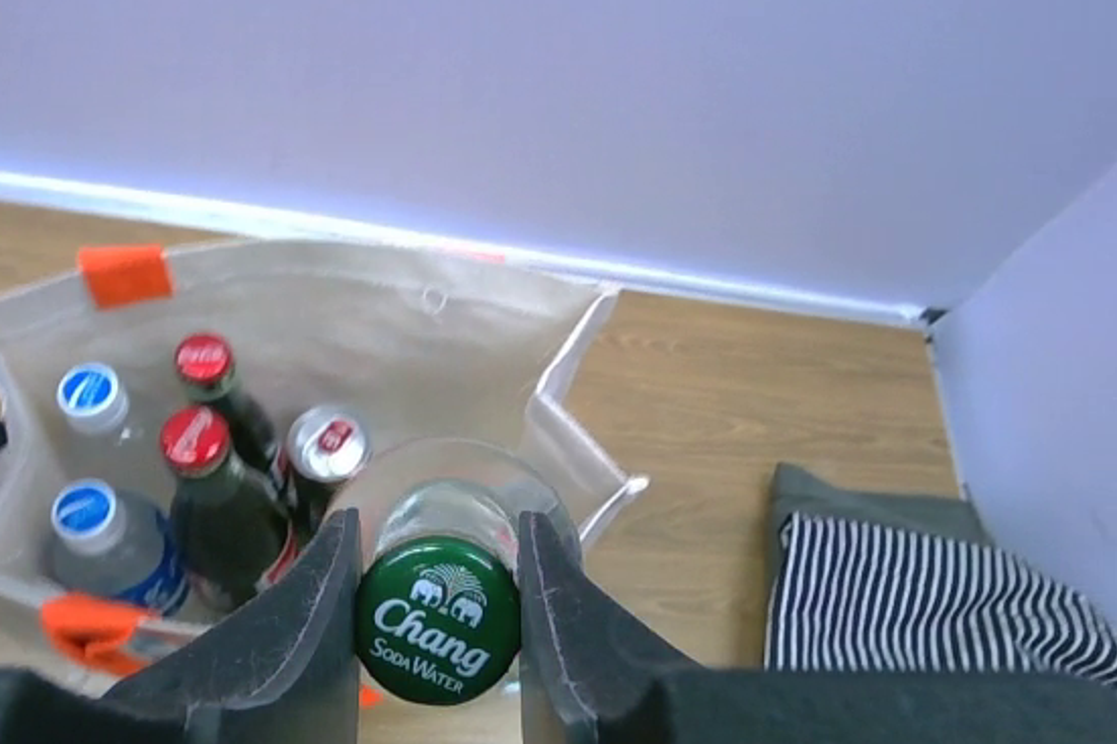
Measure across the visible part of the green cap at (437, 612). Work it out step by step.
True span: about 2.6 cm
Edges: (437, 536), (437, 704)
Span in pixels = 704 - 536 = 168 px
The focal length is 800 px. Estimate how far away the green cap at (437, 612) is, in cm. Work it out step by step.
Distance = focal length * true span / span in pixels = 800 * 2.6 / 168 = 12.4 cm
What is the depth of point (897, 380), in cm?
75.2
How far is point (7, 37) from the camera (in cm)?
59.6
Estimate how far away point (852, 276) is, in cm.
76.9
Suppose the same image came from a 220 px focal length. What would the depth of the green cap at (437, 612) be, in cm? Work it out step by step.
Distance = focal length * true span / span in pixels = 220 * 2.6 / 168 = 3.4 cm
